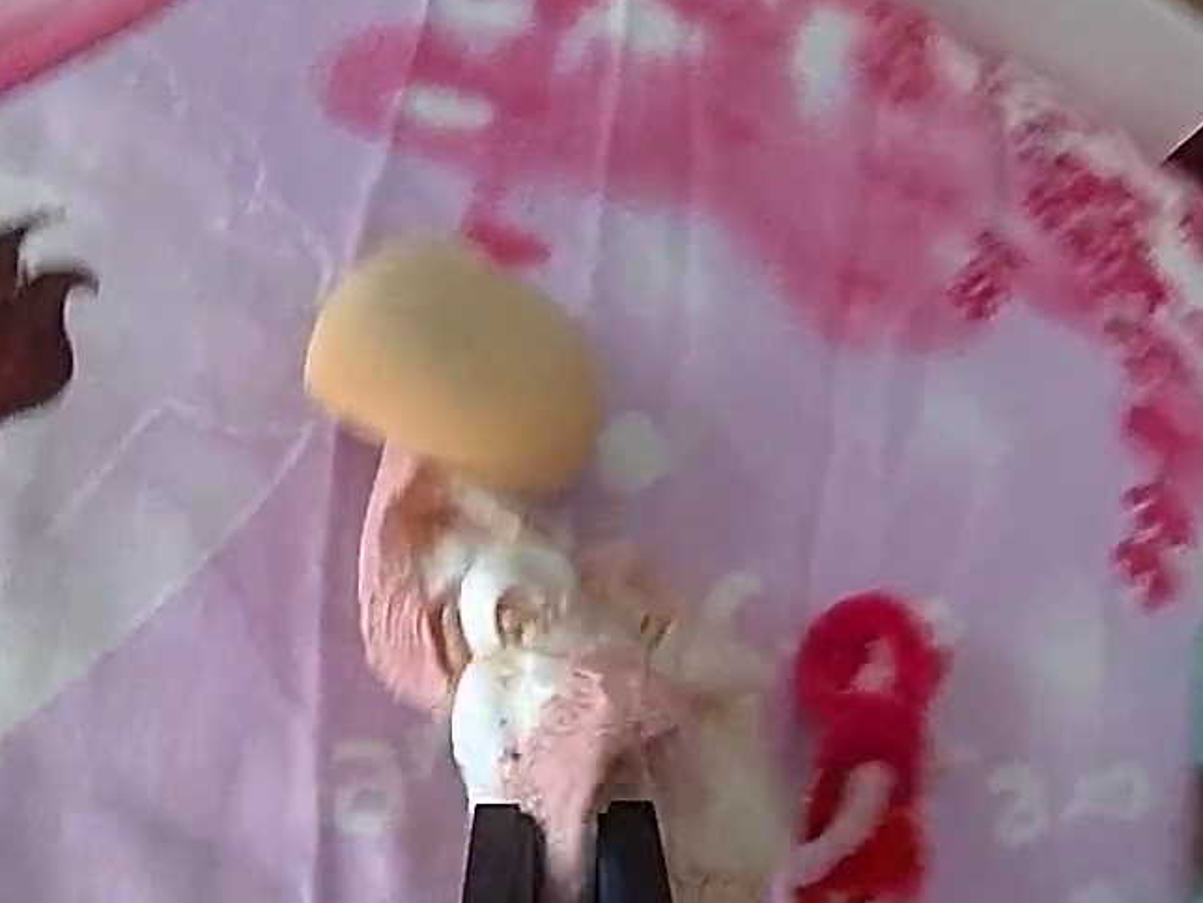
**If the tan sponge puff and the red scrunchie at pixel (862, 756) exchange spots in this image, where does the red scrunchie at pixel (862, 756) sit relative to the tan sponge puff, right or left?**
left

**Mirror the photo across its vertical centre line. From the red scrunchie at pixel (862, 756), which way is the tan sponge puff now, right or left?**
right

